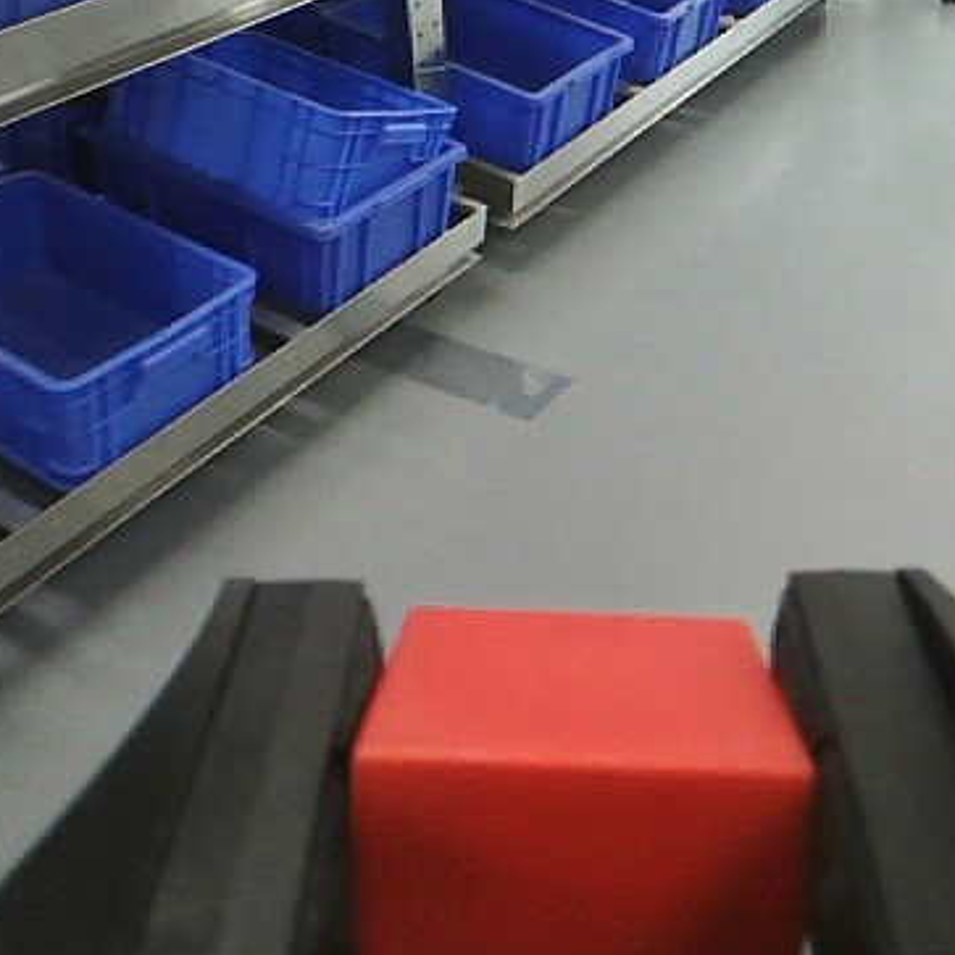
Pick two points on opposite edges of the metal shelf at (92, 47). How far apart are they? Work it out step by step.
True span: about 8.9 cm
Edges: (76, 5), (105, 82)
Span in pixels = sqrt((105 - 76)^2 + (82 - 5)^2) = 82 px
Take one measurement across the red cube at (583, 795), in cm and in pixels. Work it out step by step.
True span: about 3.3 cm
Edges: (353, 795), (811, 795)
Span in pixels = 811 - 353 = 458 px
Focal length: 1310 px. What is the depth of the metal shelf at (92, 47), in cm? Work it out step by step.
Distance from the camera = focal length * true span / span in pixels = 1310 * 8.9 / 82 = 142.2 cm
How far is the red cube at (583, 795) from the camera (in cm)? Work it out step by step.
Distance from the camera = focal length * true span / span in pixels = 1310 * 3.3 / 458 = 9.4 cm
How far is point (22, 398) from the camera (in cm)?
149.7
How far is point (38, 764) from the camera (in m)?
1.463
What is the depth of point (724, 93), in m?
3.145
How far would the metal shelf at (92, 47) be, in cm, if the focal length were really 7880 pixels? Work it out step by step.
Distance from the camera = focal length * true span / span in pixels = 7880 * 8.9 / 82 = 855.3 cm
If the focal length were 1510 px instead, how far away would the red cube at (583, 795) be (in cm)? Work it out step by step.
Distance from the camera = focal length * true span / span in pixels = 1510 * 3.3 / 458 = 10.9 cm
